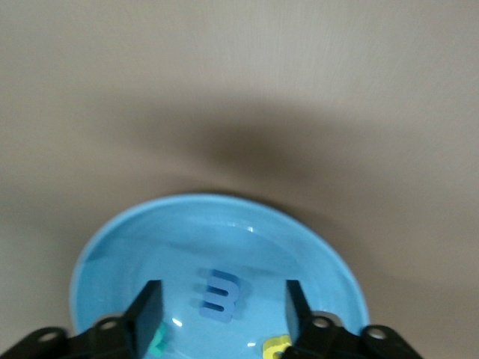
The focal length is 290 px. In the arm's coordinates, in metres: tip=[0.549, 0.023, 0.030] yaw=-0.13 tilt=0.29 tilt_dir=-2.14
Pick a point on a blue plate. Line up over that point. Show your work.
Blue plate: at (223, 253)
Where the gripper would land: (232, 259)
Error right in the image ≈ -0.006 m
Error up in the image ≈ 0.004 m
Image right, in the arm's axes = (cos(yaw), sin(yaw)) = (cos(-0.13), sin(-0.13)) = (0.992, -0.130)
Image up, in the arm's axes = (-sin(yaw), cos(yaw)) = (0.130, 0.992)
Move = error right × image right + error up × image up = -0.006 × (0.992, -0.130) + 0.004 × (0.130, 0.992) = (-0.005, 0.005) m
Target = tip + move = (0.549, 0.023) + (-0.005, 0.005) = (0.544, 0.028) m
Distance to move = √((-0.005)² + 0.005²) = 0.007 m
Already lined up (within 0.02 m)? 0.007 < 0.02, so yes
